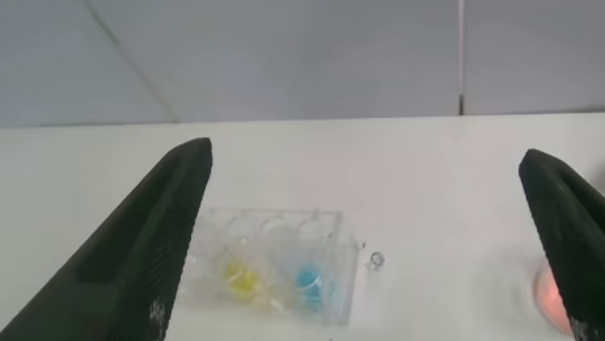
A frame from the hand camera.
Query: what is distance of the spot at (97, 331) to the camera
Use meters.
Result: ~0.069 m.
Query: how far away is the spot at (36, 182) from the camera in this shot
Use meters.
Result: ~0.662 m.
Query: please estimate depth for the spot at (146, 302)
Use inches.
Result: ~3.3 in.
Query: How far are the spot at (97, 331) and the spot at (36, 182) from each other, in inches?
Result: ~27.4 in.
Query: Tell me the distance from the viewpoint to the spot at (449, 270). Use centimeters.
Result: ~39.1 cm.
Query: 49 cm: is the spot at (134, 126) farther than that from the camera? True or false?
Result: True.
